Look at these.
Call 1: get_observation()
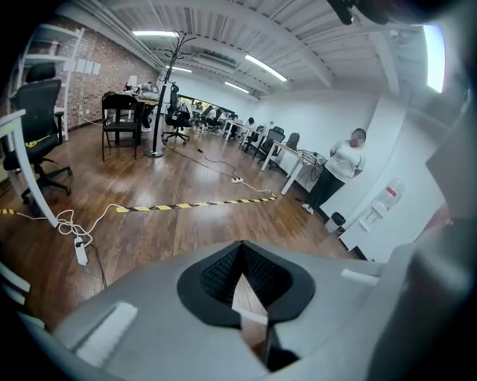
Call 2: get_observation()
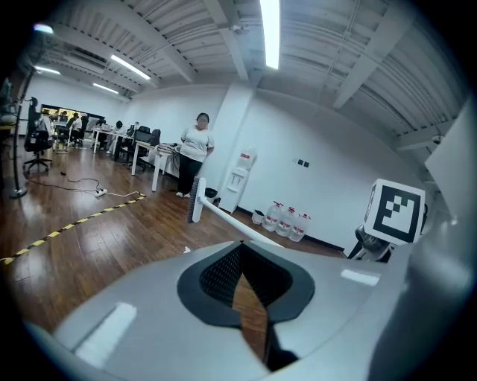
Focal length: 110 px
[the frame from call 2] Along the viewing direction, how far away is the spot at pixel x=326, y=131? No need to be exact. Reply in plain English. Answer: Looks like 1.8 meters.
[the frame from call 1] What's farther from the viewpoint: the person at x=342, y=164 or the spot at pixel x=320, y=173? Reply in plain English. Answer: I think the spot at pixel x=320, y=173.
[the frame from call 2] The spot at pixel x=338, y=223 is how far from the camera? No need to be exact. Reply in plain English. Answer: Approximately 1.8 meters.
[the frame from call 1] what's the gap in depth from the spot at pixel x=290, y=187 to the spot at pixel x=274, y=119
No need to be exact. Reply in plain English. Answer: 1.2 meters farther.
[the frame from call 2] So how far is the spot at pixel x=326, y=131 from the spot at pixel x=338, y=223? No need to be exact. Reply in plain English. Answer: Around 1.9 meters.
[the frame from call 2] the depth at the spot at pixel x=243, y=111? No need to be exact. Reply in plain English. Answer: It's roughly 1.9 meters from the lens.
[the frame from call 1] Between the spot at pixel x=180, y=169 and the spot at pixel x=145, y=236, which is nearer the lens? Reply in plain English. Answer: The spot at pixel x=145, y=236 is closer.
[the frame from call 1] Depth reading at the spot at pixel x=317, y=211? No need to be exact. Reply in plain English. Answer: I'd estimate 1.9 meters.
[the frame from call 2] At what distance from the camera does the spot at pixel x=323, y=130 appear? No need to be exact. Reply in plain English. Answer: I'd say 1.8 meters.
